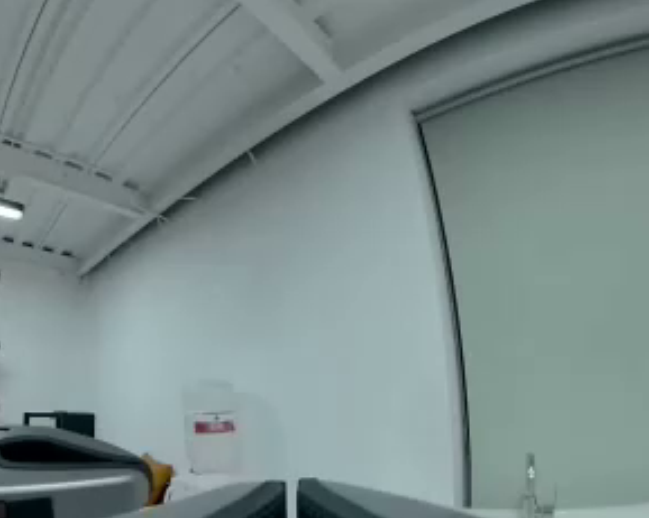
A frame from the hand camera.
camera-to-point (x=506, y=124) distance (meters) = 1.45
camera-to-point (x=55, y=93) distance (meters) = 1.60
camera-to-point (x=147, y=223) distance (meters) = 2.97
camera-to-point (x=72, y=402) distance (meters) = 3.07
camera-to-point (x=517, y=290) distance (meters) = 1.22
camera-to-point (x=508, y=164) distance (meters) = 1.39
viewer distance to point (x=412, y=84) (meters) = 1.60
